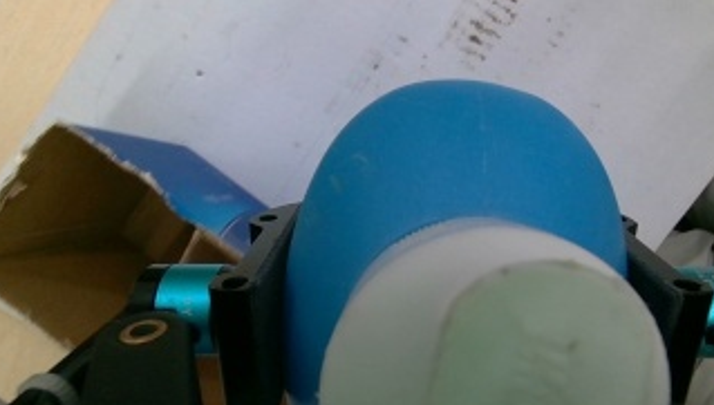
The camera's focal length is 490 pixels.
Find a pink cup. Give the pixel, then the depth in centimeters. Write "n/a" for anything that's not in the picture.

n/a

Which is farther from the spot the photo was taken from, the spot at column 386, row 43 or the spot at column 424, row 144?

spot at column 386, row 43

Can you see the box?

Yes

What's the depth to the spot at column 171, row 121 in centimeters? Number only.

43.2

